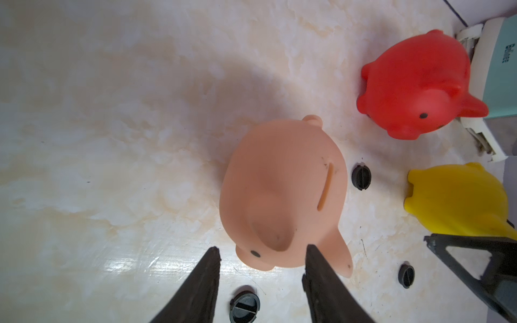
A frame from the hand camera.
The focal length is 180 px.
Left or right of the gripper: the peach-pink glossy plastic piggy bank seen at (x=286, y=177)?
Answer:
right
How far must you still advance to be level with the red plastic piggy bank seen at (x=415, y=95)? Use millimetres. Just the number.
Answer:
143
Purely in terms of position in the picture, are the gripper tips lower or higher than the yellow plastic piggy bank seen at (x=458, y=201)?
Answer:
lower
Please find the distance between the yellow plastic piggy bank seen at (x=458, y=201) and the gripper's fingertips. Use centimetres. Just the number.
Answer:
32.4
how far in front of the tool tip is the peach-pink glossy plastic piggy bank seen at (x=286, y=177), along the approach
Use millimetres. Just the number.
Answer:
34
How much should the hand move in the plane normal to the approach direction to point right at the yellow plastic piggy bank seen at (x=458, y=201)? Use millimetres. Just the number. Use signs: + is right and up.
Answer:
281, -83
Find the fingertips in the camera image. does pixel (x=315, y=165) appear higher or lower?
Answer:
higher
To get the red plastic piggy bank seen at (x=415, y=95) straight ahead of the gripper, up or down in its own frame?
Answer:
up
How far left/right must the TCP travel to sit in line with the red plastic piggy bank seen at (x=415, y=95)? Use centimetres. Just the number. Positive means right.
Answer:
17.1
